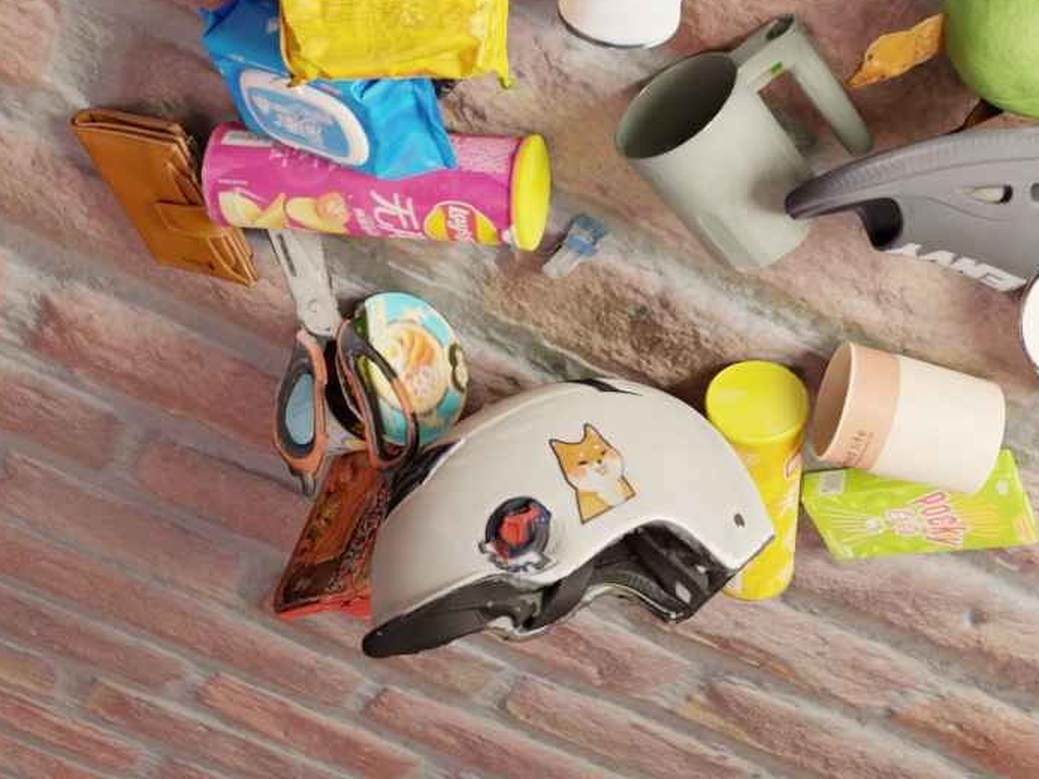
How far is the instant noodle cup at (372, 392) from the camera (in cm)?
100.6
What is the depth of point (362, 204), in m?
0.834
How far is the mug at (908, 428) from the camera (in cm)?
93.3
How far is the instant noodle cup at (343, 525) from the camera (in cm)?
104.8
